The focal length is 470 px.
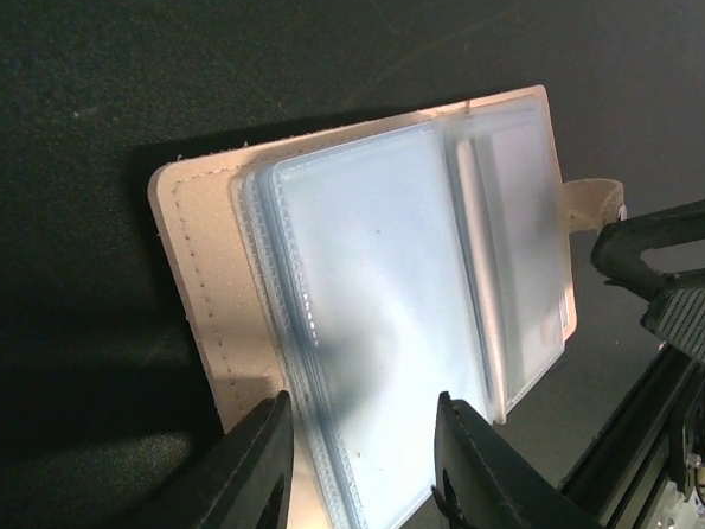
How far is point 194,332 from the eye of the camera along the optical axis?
86mm

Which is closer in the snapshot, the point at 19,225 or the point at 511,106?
the point at 19,225

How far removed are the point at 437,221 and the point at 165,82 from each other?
0.075 m

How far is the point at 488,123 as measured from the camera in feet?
0.480

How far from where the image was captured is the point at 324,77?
0.355 feet

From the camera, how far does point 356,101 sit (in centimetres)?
11.5

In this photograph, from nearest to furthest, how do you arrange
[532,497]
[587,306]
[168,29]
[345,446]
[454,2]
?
[532,497]
[168,29]
[345,446]
[454,2]
[587,306]

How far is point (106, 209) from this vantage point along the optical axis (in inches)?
3.05

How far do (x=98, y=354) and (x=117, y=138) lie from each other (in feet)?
0.119

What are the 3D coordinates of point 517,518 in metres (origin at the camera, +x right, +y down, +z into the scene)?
(0.019, 0.029, 0.052)

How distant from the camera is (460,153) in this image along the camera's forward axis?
0.135 metres

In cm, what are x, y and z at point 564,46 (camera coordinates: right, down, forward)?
(9.1, -9.4, 19.6)

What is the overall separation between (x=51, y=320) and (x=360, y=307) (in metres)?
0.061

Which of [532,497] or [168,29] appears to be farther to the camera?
[168,29]

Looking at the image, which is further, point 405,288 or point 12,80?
point 405,288

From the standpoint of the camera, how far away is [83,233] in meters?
0.075

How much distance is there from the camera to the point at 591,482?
24.5 centimetres

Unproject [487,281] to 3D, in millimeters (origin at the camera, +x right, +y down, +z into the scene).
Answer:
(42, 5, 144)

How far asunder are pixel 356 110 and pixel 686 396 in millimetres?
364

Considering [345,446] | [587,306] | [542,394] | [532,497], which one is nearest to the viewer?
[532,497]

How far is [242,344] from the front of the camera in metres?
0.090
